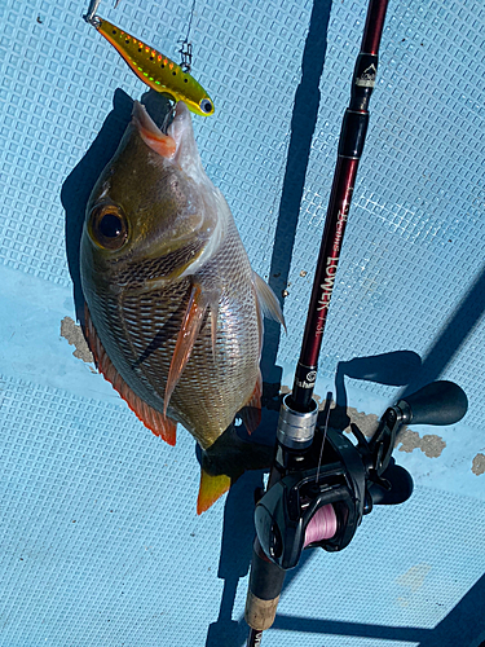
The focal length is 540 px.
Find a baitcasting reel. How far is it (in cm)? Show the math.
Pixel: (340, 475)
Endpoints: (258, 537), (457, 384)
Size in pixels = √((457 − 258)² + (537 − 384)²) = 251 px
Physical size ≈ 12.7 cm
Depth = focal length × physical size ÷ size in pixels = 540 × 12.7 ÷ 251 = 27.3 cm
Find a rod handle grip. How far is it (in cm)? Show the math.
Pixel: (263, 590)
Endpoints: (256, 538), (260, 630)
Size in pixels = √((260 − 256)² + (630 − 538)²) = 92 px
Physical size ≈ 5.2 cm
Depth = focal length × physical size ÷ size in pixels = 540 × 5.2 ÷ 92 = 30.5 cm
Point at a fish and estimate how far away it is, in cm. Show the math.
Pixel: (173, 295)
Endpoints: (135, 101), (216, 497)
Size in pixels = √((216 − 135)² + (497 − 101)²) = 404 px
Physical size ≈ 18.6 cm
Depth = focal length × physical size ÷ size in pixels = 540 × 18.6 ÷ 404 = 24.9 cm
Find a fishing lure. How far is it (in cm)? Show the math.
Pixel: (155, 67)
Endpoints: (86, 16), (212, 111)
Size in pixels = √((212 − 86)² + (111 − 16)²) = 158 px
Physical size ≈ 7.8 cm
Depth = focal length × physical size ÷ size in pixels = 540 × 7.8 ÷ 158 = 26.7 cm
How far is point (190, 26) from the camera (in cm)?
27.5
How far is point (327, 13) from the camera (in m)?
0.28
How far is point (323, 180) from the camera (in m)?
0.30
